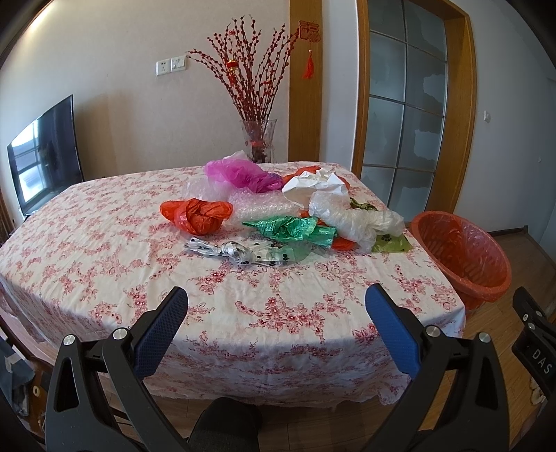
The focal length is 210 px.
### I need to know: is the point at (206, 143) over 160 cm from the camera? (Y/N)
N.

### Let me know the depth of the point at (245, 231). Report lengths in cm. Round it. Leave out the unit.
34

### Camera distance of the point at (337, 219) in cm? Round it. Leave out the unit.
29

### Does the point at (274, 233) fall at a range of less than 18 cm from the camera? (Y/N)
N.

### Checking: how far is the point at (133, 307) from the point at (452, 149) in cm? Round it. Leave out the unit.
198

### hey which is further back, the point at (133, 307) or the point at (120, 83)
point at (120, 83)

